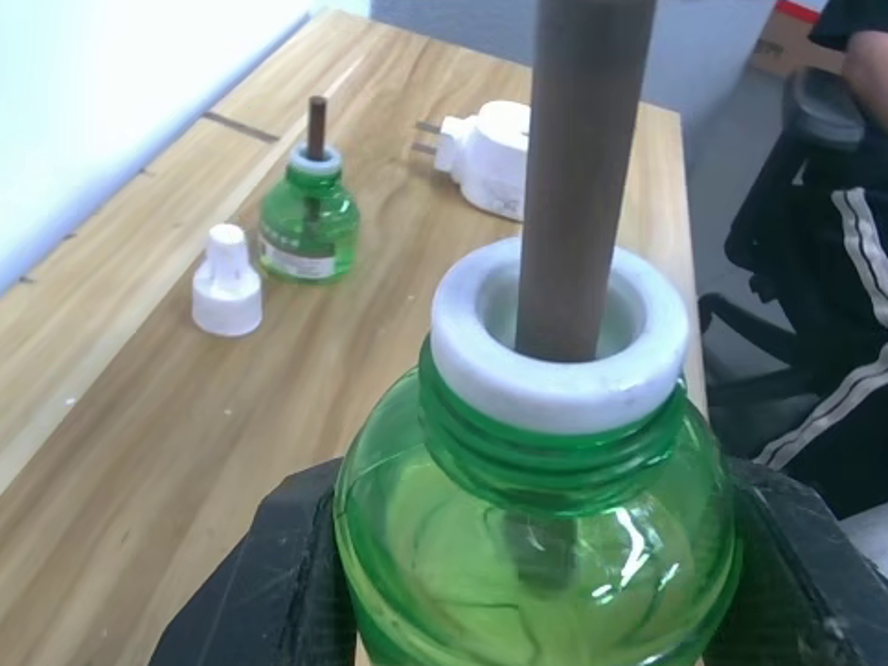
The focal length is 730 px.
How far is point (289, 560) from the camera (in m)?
0.070
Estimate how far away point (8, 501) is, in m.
0.202
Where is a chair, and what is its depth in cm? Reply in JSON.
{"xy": [824, 113], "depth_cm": 82.3}
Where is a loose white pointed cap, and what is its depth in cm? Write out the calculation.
Pixel: (227, 284)
Edge pixels: (227, 223), (227, 335)
Size in the image = 335 - 223 = 112 px
Real size ≈ 4.0 cm
Distance from the camera = focal length * real size / size in the image = 730 * 4.0 / 112 = 26.1 cm
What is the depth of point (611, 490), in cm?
6.7
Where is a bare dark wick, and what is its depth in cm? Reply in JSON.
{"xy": [317, 126], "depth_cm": 27.2}
